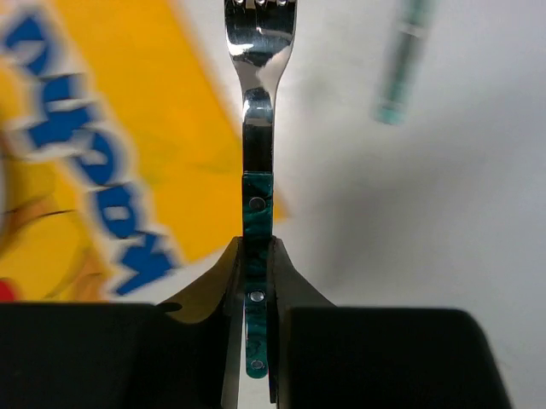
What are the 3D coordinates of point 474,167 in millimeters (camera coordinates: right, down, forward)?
(138, -29, 228)

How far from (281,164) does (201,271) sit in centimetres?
11.3

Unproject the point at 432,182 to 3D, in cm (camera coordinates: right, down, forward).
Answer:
(11.2, -1.9, 23.5)

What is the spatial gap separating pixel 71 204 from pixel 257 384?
22.9 centimetres

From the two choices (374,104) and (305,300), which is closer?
(305,300)

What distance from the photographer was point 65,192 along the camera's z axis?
0.926 ft

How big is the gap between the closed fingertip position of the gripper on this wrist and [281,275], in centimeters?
5.1

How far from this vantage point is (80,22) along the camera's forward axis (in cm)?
24.4

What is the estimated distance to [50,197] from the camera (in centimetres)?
28.6

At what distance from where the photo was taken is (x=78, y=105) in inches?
10.26

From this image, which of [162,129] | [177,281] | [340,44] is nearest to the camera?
[340,44]

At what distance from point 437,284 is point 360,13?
0.658ft

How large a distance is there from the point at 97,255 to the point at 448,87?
0.306 metres

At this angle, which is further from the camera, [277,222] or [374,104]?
[277,222]

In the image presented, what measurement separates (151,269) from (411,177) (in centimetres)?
22.3

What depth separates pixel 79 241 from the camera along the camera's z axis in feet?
0.960

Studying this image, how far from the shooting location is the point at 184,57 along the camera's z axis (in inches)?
9.43

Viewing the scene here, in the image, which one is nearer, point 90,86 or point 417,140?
point 417,140

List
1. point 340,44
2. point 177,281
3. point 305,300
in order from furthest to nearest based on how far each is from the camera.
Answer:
point 177,281
point 340,44
point 305,300

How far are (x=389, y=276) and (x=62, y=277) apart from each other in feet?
0.947

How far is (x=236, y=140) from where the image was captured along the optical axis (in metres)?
0.248

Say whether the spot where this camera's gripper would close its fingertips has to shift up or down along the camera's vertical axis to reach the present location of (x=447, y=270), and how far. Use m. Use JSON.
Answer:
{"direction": "down", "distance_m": 0.029}

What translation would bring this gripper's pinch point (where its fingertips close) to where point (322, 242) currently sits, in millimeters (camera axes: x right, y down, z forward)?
(44, 9, 109)

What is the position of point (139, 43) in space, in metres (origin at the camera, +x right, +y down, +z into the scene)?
(-0.098, -0.121, 0.242)

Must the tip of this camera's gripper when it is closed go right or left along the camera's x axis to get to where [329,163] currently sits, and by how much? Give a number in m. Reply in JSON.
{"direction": "right", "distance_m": 0.047}

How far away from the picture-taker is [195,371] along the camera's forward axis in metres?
0.054

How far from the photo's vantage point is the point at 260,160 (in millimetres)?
123
